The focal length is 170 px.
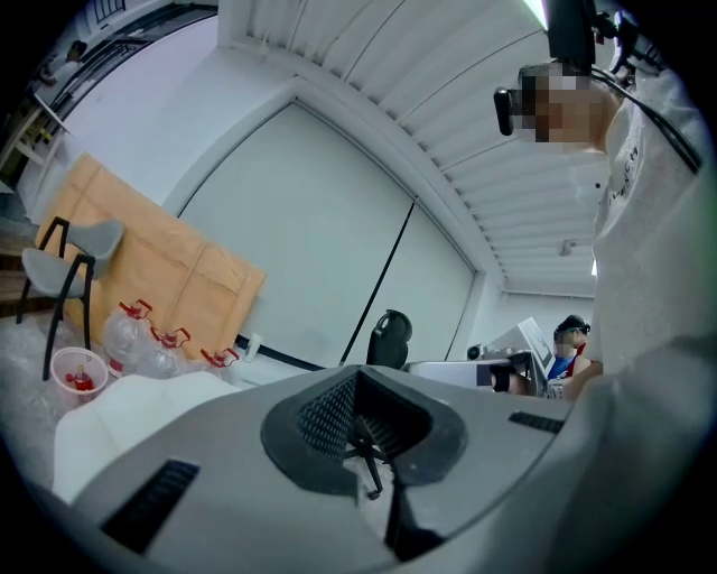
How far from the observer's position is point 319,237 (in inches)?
51.23

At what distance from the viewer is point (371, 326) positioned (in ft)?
5.060

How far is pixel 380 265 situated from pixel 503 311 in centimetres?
287.0

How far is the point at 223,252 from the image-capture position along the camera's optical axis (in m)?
0.796

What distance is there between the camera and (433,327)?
1.990 meters

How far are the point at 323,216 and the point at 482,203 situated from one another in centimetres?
192.6

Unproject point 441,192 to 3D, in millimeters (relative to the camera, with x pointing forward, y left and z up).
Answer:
(1700, -978, 1069)

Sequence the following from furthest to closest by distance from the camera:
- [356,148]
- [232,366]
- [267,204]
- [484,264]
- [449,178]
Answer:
[484,264] > [449,178] > [356,148] > [267,204] > [232,366]

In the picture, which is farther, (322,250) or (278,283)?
(322,250)

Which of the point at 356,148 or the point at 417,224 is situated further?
the point at 417,224

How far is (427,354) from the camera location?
6.421 feet

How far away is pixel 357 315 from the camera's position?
1478 millimetres

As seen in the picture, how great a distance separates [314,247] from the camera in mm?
1282

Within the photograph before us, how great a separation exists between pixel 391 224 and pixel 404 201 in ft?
1.256

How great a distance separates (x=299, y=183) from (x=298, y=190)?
6.3 cm

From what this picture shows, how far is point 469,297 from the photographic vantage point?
240.1 cm

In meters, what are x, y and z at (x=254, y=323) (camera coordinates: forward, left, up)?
(1.078, 0.732, -0.280)

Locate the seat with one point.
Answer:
[124, 409]
